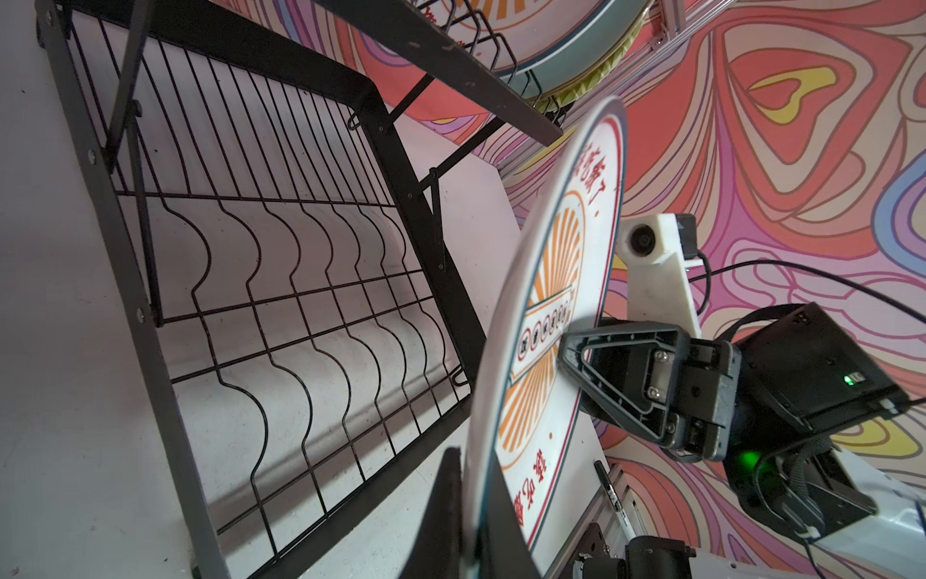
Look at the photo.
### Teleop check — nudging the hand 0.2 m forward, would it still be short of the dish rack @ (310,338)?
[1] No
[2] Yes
1

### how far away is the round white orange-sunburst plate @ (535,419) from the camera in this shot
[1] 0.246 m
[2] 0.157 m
2

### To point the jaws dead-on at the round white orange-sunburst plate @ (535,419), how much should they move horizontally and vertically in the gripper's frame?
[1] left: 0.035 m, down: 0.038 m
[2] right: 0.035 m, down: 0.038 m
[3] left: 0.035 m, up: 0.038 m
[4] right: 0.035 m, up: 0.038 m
2

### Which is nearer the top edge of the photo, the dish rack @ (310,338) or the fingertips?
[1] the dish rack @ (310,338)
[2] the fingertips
1

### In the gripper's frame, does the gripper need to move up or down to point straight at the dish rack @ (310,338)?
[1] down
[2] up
1

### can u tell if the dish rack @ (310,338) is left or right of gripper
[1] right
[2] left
2

